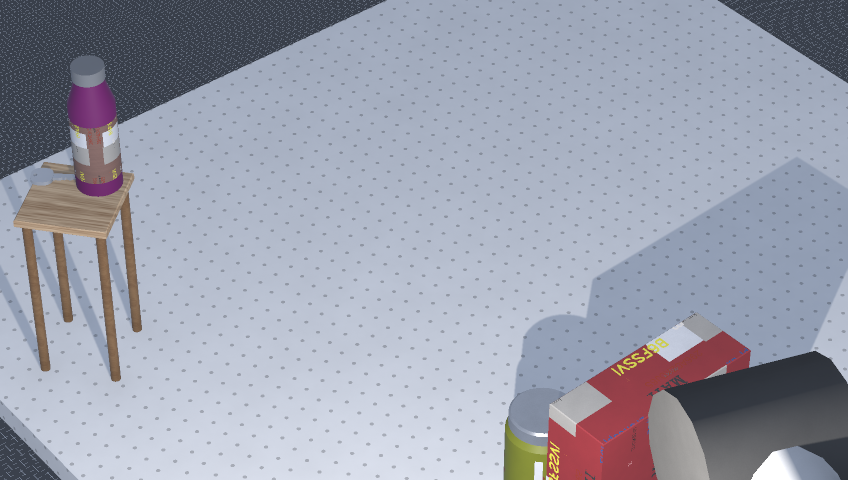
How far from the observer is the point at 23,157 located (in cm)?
407.7

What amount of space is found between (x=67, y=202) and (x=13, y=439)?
4.503 ft

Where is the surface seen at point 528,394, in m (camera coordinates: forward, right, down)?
(2.146, 0.089, 0.132)

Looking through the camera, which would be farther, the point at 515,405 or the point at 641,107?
the point at 641,107

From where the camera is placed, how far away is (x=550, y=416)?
204.4cm

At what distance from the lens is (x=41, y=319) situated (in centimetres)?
233.8

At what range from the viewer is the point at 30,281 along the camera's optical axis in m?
2.307

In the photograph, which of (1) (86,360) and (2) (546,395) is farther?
(1) (86,360)

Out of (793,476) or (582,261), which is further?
(582,261)

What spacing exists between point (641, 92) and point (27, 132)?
1.669 metres

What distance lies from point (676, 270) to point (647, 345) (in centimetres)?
41.1

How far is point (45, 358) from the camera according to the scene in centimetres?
236.9

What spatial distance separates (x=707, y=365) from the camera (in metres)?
2.071

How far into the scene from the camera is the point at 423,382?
7.771 ft

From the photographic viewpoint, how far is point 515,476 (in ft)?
7.055

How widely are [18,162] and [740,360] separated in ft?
7.215

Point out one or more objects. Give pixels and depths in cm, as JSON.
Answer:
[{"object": "bottle", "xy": [93, 129], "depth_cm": 223.2}]

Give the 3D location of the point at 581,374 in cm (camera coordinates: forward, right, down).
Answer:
(237.7, 14.9, 12.7)
